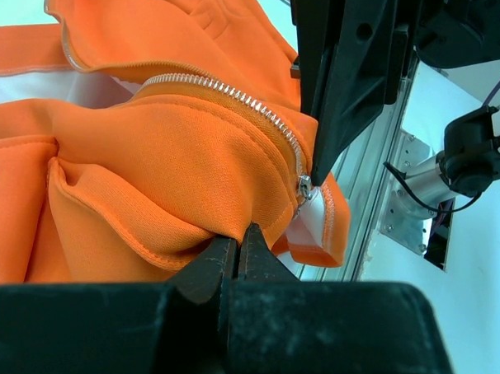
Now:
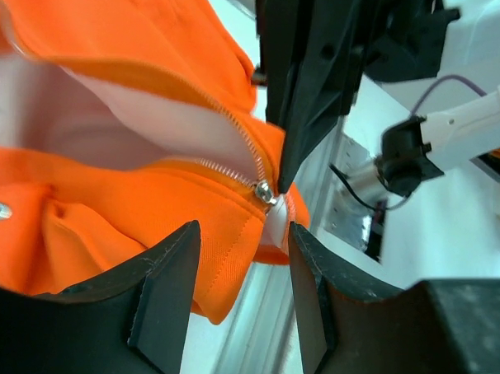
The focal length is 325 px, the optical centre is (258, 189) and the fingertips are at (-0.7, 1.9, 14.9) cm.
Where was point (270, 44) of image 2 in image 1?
[302, 30]
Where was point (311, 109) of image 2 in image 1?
[347, 95]
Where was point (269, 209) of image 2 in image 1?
[304, 203]
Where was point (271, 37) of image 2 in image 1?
[303, 22]
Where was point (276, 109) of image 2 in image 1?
[309, 98]
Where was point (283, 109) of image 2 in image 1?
[316, 98]
